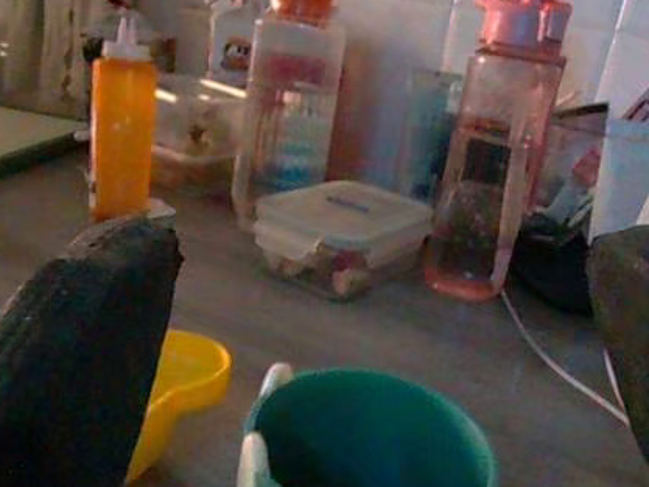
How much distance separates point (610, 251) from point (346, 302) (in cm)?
38.4

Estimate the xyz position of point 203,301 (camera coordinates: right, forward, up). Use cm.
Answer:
(-8.5, 44.9, -4.0)

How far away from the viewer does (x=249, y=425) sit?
0.657 feet

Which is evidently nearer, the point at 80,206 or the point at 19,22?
the point at 80,206

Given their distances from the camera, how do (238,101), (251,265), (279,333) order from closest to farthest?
1. (279,333)
2. (251,265)
3. (238,101)

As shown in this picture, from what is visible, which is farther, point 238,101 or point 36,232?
point 238,101

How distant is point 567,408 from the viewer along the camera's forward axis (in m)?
0.371

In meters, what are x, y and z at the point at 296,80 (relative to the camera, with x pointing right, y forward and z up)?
(-0.025, 0.576, 0.150)

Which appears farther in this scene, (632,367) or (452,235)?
(452,235)

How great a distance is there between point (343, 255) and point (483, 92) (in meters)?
0.172

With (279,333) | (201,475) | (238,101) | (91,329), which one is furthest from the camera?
(238,101)

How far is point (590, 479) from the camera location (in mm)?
314

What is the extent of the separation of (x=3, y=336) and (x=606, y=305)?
0.078 metres

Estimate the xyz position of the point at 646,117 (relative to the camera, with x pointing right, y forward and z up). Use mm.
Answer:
(271, 516, 106)

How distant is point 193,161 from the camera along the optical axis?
2.105 feet

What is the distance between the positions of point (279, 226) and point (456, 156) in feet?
0.525

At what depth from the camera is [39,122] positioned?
0.799 metres

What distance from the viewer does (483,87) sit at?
0.493 metres

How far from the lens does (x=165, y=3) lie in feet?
3.116

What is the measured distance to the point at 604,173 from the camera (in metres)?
0.525

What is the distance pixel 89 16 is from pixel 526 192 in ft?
2.658

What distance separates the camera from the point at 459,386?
0.382 metres

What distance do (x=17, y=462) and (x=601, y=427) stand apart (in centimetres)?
36.1
